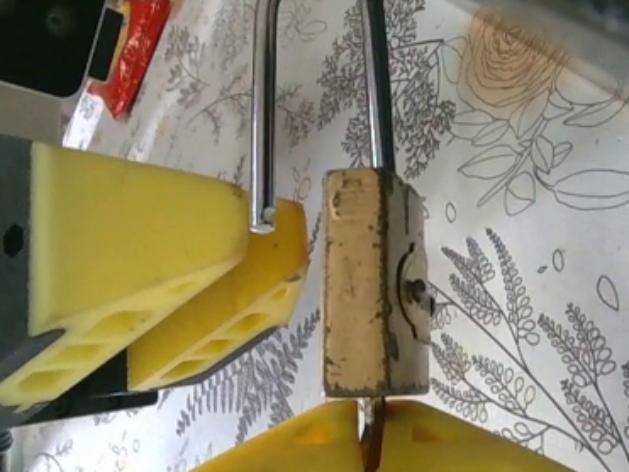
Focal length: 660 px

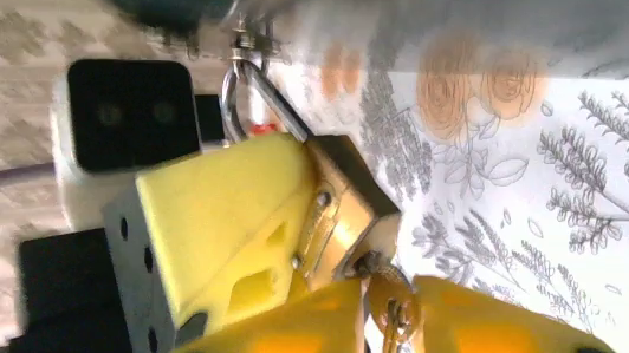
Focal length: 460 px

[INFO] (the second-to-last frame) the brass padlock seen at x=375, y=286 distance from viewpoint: 78mm
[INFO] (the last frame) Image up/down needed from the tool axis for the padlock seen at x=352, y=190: up
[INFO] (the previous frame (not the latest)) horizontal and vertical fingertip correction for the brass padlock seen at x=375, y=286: right: 0mm, up: 28mm
